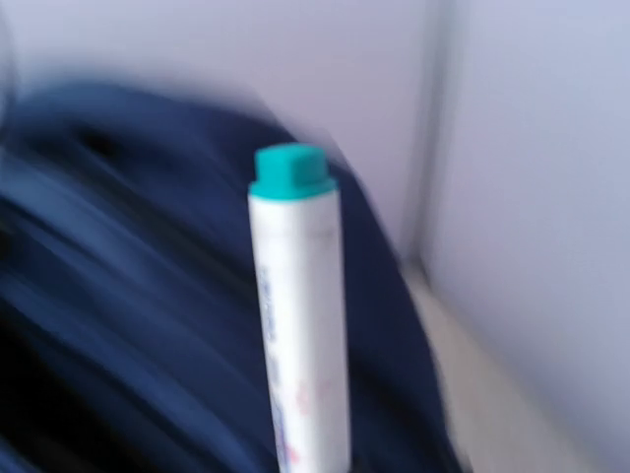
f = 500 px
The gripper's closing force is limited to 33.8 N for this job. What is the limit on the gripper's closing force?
The closing force is limited to 33.8 N.
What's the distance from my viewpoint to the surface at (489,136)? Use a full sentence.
From the lens, the surface at (489,136) is about 0.707 m away.
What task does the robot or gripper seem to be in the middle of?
Possibly picking up or moving a pen-like item
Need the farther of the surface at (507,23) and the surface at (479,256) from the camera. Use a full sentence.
Measured from the camera, the farther of the surface at (507,23) and the surface at (479,256) is the surface at (479,256).
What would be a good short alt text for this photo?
A white marker with a teal end stands out against a blurry dark blue fabric item.
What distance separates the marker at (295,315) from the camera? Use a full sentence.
The distance between the lens and the marker at (295,315) is 0.070 m.
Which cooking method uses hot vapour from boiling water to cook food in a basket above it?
Steaming
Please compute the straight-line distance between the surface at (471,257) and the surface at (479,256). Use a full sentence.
A string stretched from the surface at (471,257) to the surface at (479,256) would measure 0.020 m.
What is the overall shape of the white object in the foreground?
It is a long, slim cylinder with a narrower stub at its top end.
